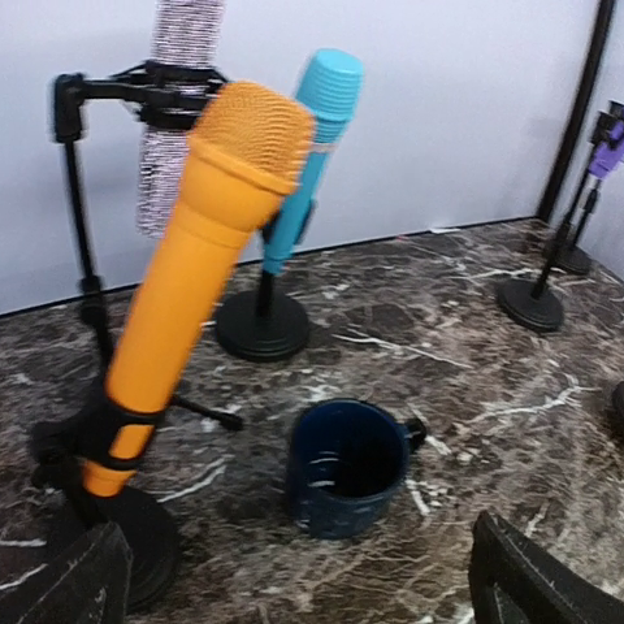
1. How should I move, left or right, to get my gripper in line with the dark blue cup?
right
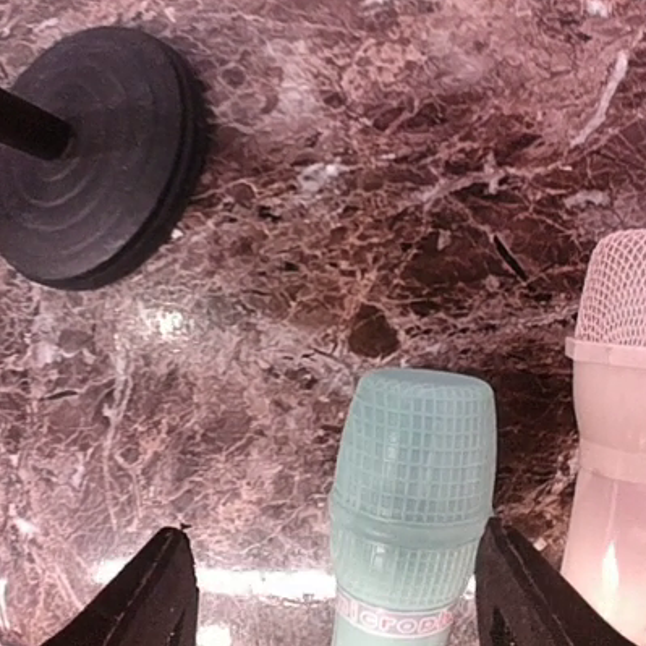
2. How should I move, left or right, to get my gripper in line with the mint green microphone?
right
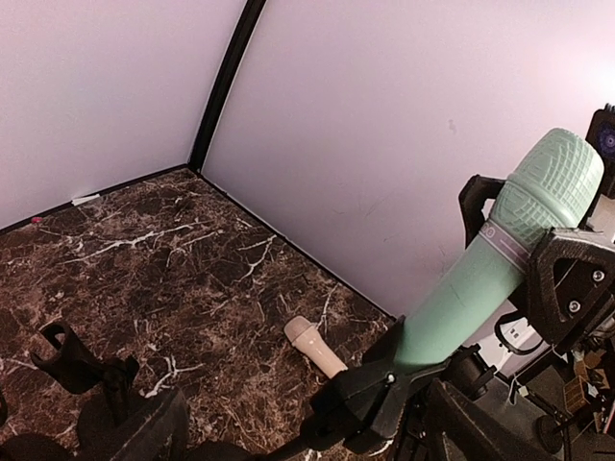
3. How should I move, left or right, to get my gripper in line with the mint microphone?
right
